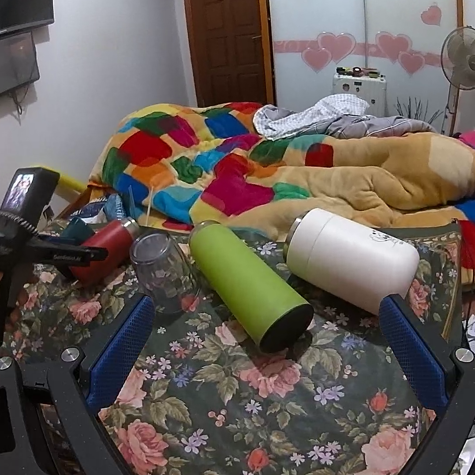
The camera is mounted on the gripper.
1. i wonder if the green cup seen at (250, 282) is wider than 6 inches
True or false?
false
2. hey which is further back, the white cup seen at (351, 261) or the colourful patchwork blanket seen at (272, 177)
the colourful patchwork blanket
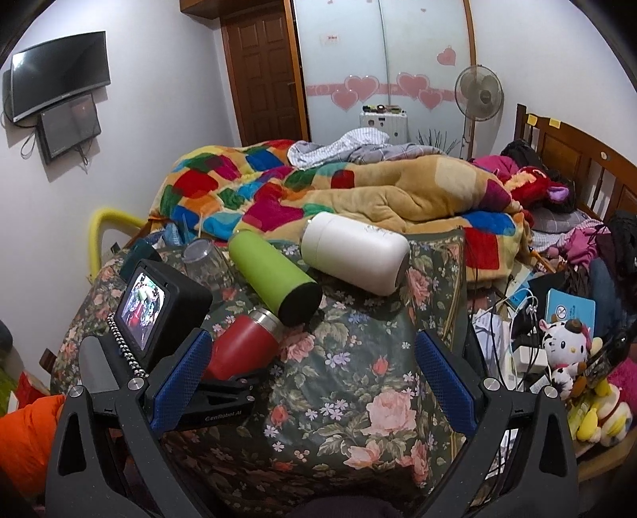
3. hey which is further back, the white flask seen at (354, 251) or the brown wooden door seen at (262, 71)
the brown wooden door
